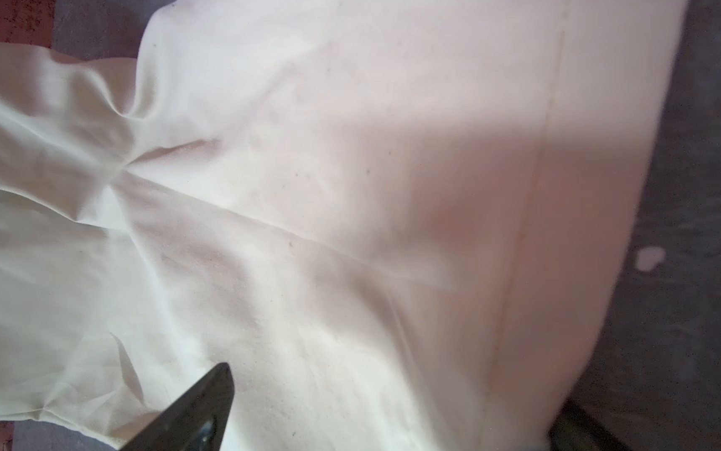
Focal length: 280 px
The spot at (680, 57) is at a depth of 0.076m.
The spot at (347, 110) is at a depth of 0.124m.
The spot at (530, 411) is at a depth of 0.083m.
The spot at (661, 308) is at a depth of 0.078m.
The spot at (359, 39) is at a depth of 0.119m.
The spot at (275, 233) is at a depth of 0.148m.
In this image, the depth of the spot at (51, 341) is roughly 0.252m.
